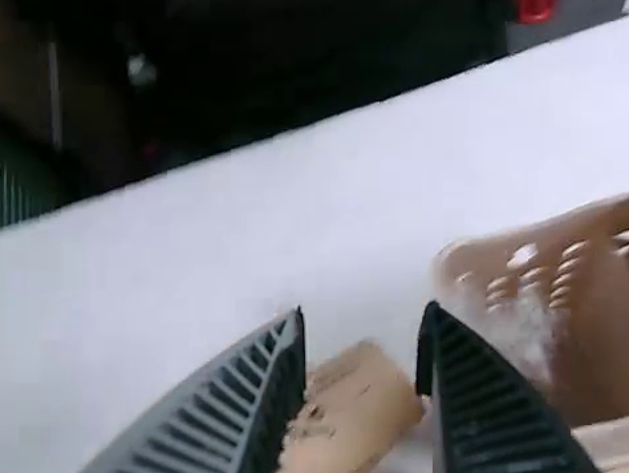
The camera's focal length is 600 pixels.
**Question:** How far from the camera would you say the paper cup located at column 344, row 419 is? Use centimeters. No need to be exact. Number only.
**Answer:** 29

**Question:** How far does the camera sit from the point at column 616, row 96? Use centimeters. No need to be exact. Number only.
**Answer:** 43

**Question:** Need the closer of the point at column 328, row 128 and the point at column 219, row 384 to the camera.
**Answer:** point at column 219, row 384

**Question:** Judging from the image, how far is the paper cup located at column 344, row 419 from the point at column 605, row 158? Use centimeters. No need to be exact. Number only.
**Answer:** 26

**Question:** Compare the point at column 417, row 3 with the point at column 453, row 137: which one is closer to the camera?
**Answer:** point at column 453, row 137

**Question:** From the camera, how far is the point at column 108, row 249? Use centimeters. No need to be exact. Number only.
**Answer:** 45

